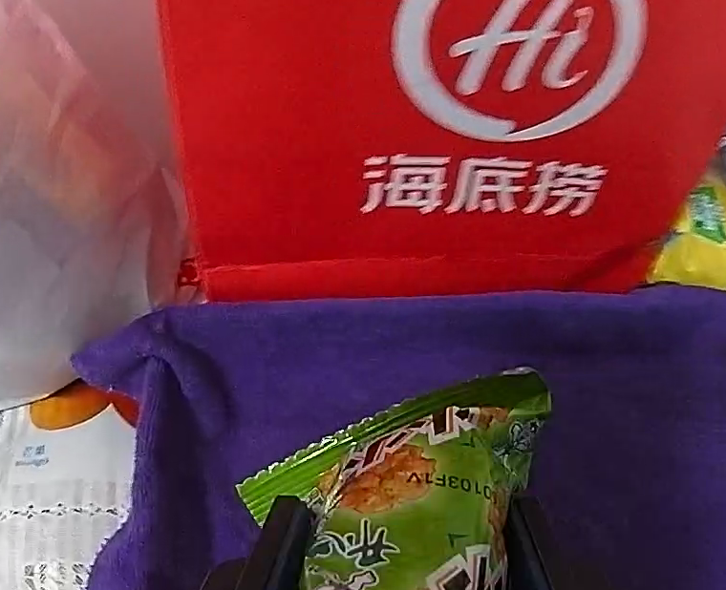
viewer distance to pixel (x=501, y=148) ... 207 millimeters.
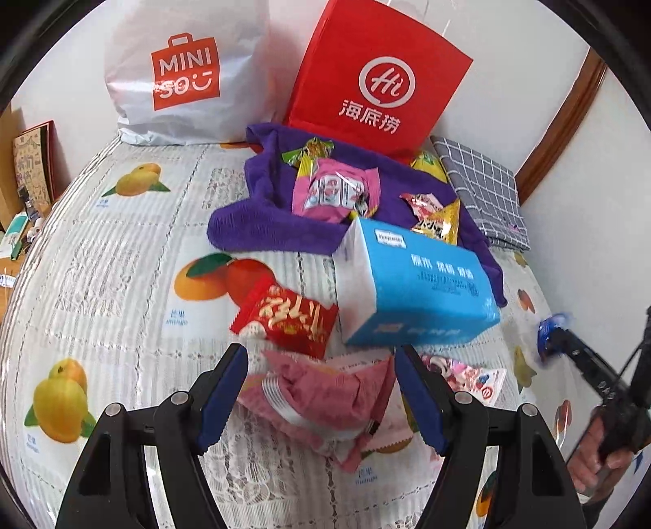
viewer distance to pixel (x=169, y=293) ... 164 millimeters.
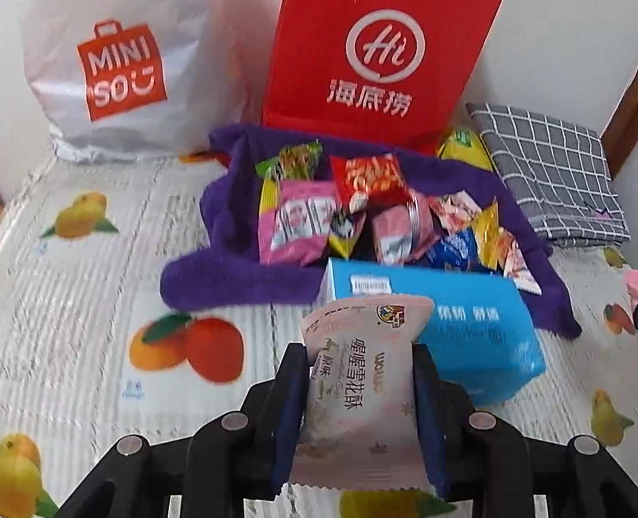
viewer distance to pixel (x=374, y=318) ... 122 millimeters.
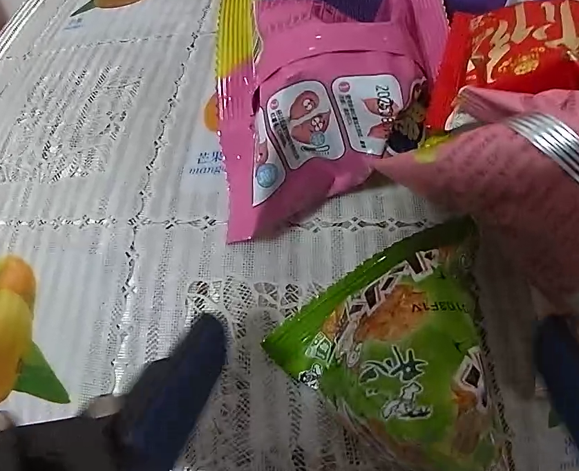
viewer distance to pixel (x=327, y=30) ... 120 millimeters.
